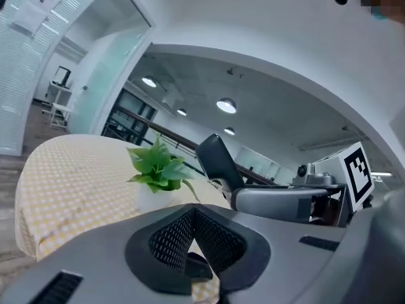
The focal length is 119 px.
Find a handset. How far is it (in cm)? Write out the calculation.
Pixel: (217, 163)
Edges: (205, 173), (232, 158)
Span in the image = √((232 − 205)² + (173 − 158)²) = 31 px
Physical span ≈ 3.1 cm
Depth = focal length × physical span / span in the image = 119 × 3.1 / 31 = 11.9 cm
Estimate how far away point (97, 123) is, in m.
1.426
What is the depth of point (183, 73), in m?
4.267
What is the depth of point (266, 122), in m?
4.708
